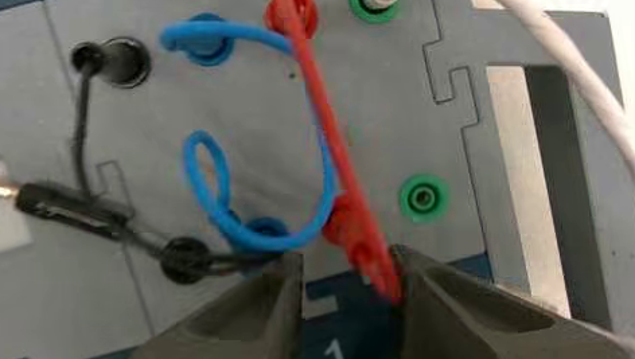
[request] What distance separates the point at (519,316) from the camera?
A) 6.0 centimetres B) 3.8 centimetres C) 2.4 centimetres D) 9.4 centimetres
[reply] D
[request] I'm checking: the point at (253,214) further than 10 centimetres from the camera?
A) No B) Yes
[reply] B
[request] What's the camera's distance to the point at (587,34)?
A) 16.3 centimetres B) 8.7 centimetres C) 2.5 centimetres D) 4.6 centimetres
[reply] A
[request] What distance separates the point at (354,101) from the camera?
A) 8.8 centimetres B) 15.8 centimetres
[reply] B
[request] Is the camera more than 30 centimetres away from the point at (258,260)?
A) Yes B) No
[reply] B
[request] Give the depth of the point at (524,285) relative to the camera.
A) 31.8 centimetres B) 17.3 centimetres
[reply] B
